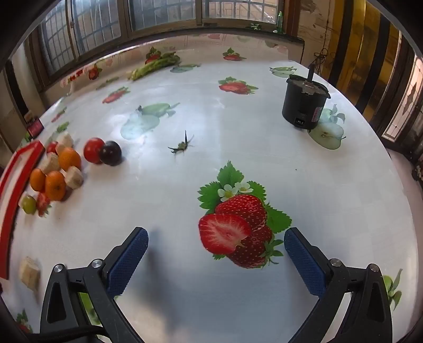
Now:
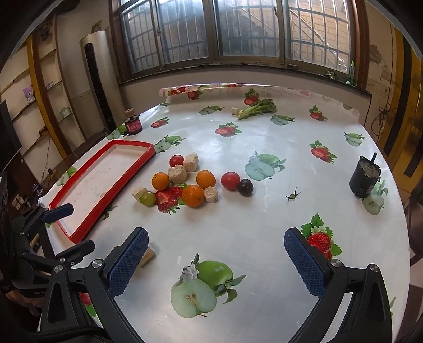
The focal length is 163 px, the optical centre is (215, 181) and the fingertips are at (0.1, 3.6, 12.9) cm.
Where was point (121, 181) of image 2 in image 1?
[15, 194]
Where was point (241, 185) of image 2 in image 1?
[102, 152]
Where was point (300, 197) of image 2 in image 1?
[196, 144]
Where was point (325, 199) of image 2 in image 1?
[243, 140]
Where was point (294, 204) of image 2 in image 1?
[187, 158]
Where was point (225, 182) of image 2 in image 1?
[87, 154]
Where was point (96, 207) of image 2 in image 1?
[2, 232]
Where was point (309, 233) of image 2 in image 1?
[217, 200]
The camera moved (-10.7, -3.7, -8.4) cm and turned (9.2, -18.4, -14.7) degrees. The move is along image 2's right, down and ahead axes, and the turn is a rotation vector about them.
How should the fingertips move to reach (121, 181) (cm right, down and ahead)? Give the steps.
In image 1: (15, 194)
Lens distortion: too large to triangulate
Depth by eye: about 30.3 cm
Right of the camera: about -19.8 cm
Down from the camera: about -0.1 cm
Offset = (right, down, depth) - fingertips = (-19.8, -0.1, 30.3) - (0.1, 3.6, 12.9) = (-19.9, -3.7, 17.4) cm
Between the fingers? no
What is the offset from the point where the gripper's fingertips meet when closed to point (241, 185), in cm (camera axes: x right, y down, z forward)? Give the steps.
In image 1: (102, 152)
Lens distortion: too large to triangulate
Depth by eye: about 27.0 cm
Right of the camera = (x - centre x) * depth / focal length = (241 - 215) * 27.0 / 163 = 4.3 cm
Down from the camera = (y - centre y) * depth / focal length = (185 - 181) * 27.0 / 163 = 0.7 cm
Offset = (right, down, depth) - fingertips = (4.3, 0.7, 27.0) - (0.1, 3.6, 12.9) = (4.2, -2.9, 14.1) cm
Between the fingers? no
